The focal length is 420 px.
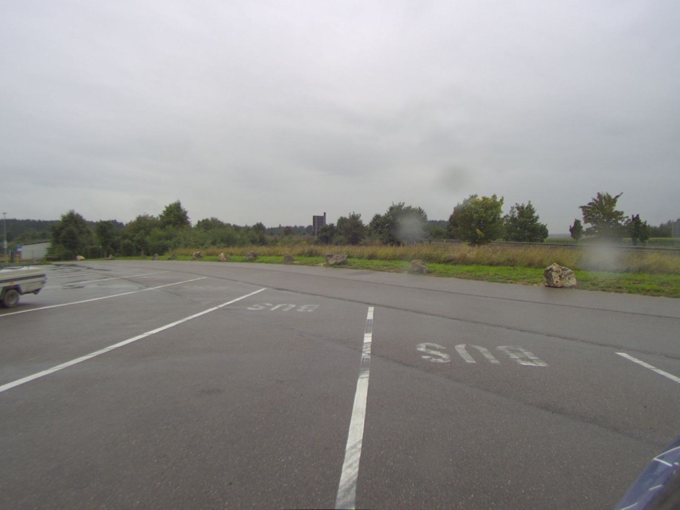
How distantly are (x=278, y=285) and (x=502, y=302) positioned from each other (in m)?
7.31

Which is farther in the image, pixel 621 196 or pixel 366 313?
pixel 621 196

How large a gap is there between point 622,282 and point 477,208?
33.3m

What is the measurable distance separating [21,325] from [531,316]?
9247 millimetres

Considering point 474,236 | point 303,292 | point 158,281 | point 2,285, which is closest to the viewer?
point 2,285

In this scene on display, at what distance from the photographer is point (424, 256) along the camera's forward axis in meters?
21.2

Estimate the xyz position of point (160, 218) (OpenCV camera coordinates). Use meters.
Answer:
(-33.63, -6.57, 78.13)

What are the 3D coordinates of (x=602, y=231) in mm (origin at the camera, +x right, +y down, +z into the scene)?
(32824, -2850, 53805)

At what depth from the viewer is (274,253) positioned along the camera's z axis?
1268 inches

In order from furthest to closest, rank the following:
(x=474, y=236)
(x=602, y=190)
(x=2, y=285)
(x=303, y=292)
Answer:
1. (x=602, y=190)
2. (x=474, y=236)
3. (x=303, y=292)
4. (x=2, y=285)

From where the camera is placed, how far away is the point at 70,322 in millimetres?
7374

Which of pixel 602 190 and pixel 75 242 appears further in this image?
pixel 75 242

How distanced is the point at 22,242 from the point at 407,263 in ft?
249

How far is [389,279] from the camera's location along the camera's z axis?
15.3 meters

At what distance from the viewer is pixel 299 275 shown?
17384mm

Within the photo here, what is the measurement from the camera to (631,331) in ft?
23.4

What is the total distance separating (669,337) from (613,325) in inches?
30.6

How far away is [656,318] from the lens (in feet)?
26.5

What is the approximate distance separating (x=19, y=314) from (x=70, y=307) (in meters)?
0.91

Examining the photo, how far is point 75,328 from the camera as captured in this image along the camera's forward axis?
22.5 ft

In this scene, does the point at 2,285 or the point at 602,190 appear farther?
the point at 602,190

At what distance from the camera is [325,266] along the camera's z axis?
2153cm

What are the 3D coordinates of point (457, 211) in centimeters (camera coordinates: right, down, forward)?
(1327, -467, 4791)
